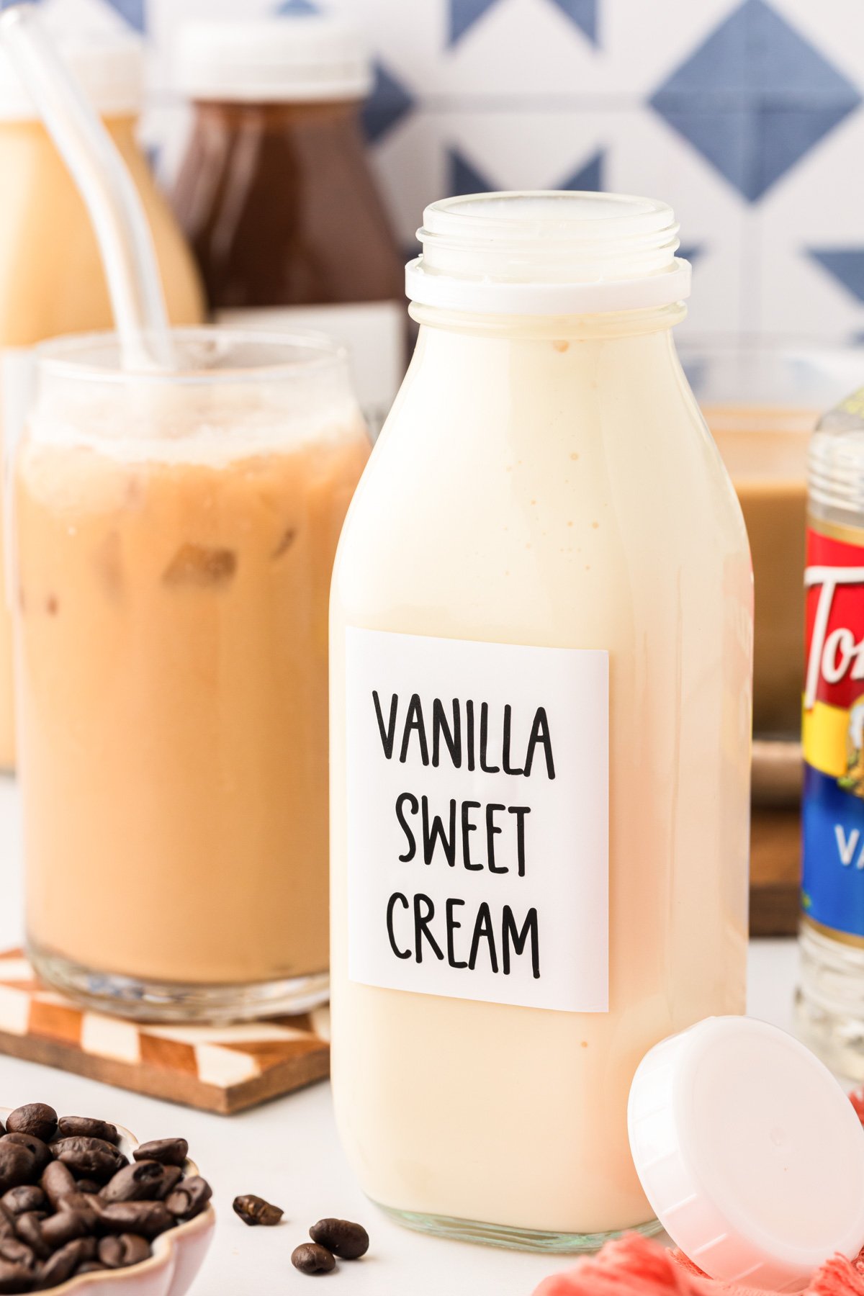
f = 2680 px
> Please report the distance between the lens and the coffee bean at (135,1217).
41.5 cm
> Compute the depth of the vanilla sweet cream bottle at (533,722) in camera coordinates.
43.4 cm
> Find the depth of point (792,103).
70.5 cm
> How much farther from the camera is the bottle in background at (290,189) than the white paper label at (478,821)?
25.0 cm
